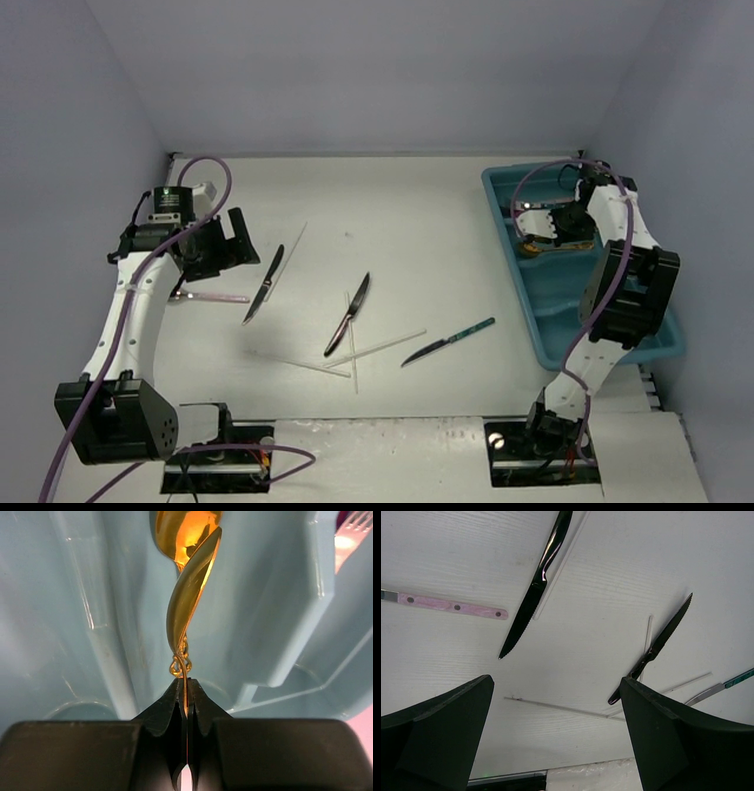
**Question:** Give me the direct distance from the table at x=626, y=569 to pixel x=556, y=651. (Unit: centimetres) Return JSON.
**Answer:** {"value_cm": 15}

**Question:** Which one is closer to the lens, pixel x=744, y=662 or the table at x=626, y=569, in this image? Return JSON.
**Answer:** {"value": "table at x=626, y=569"}

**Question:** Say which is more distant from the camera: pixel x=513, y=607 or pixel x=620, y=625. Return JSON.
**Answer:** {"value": "pixel x=620, y=625"}

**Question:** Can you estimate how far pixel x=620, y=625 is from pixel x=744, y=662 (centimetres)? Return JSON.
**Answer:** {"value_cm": 31}

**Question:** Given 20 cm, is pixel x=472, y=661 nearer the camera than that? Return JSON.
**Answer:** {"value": false}

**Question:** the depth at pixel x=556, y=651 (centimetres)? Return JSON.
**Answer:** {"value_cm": 32}

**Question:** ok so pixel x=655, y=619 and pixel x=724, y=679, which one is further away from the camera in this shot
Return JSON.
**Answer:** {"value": "pixel x=724, y=679"}

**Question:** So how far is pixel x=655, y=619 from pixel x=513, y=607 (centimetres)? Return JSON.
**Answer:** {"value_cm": 22}

